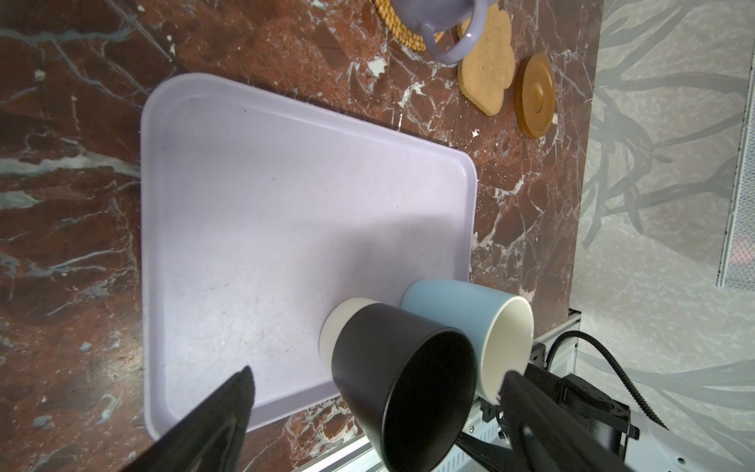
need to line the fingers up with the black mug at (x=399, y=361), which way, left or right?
Looks like right.
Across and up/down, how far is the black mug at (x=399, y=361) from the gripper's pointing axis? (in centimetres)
The gripper should go 1.4 centimetres to the right and 3.9 centimetres down.
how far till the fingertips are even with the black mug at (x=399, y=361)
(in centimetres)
4.2 centimetres from the fingertips.
